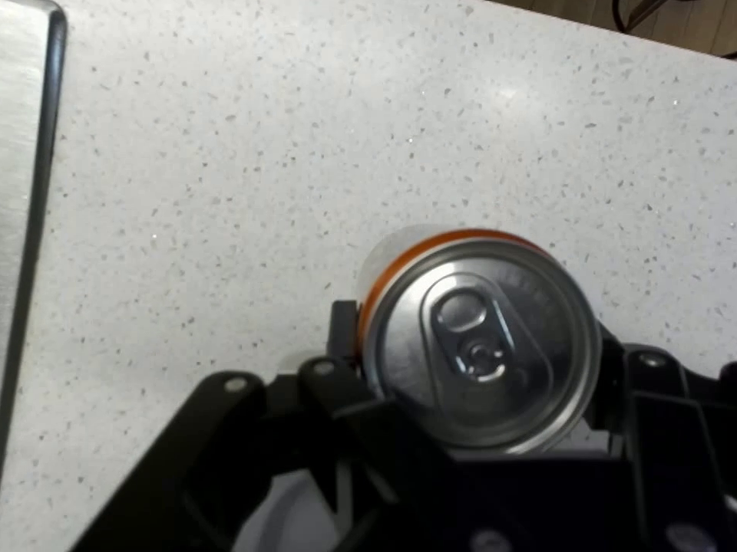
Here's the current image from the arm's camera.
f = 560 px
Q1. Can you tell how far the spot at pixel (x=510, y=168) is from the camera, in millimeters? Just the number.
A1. 248

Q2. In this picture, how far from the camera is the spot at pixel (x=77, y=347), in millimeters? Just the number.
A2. 252

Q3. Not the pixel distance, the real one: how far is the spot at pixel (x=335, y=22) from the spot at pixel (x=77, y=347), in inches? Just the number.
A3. 7.2

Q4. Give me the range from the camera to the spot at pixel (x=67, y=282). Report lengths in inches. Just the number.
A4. 9.8

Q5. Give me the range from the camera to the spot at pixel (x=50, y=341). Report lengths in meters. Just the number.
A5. 0.251

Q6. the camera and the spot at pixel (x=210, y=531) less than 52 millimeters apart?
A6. nope

